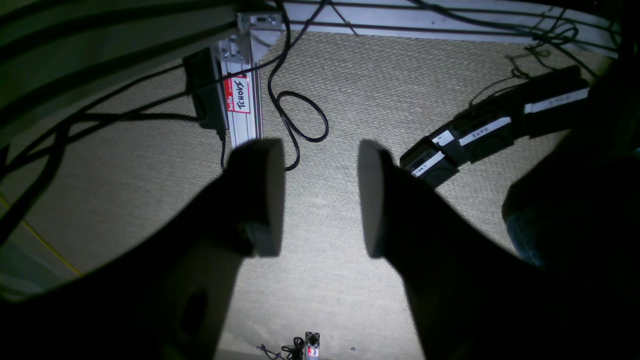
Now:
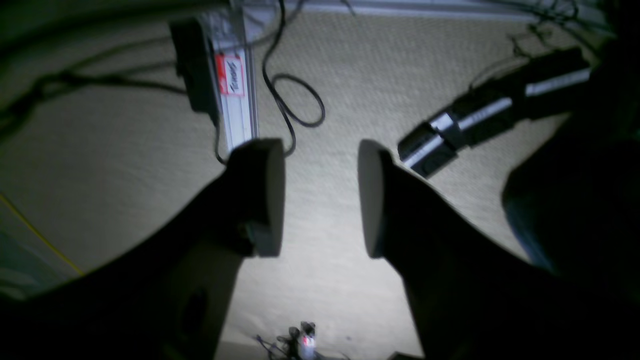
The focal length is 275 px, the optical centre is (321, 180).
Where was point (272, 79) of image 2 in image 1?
[277, 95]
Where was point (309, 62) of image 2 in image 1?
[314, 80]
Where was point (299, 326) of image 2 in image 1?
[303, 336]
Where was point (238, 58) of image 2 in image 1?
[245, 77]
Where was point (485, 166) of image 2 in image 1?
[485, 180]
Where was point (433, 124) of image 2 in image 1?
[434, 140]
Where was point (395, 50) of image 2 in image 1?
[397, 69]
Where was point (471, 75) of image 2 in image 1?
[471, 94]
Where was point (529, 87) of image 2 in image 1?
[527, 106]
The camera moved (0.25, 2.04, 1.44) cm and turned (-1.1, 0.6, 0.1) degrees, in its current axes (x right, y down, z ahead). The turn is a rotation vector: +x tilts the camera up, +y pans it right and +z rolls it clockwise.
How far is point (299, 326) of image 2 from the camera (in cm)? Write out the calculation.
In image 1: (303, 336)
Lens distortion: small
Without the rotation = (303, 336) rotated by (1.1, -0.6, -0.1) degrees = (301, 329)
Disparity in y = 329 − 326 = 3 px, too small to triangulate
Depth ≈ 126.3 cm
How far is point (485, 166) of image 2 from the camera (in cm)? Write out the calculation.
In image 1: (485, 180)
Lens distortion: small
Without the rotation = (485, 180) rotated by (1.1, -0.6, -0.1) degrees = (481, 174)
Disparity in y = 174 − 166 = 8 px, too small to triangulate
Depth ≈ 66.7 cm
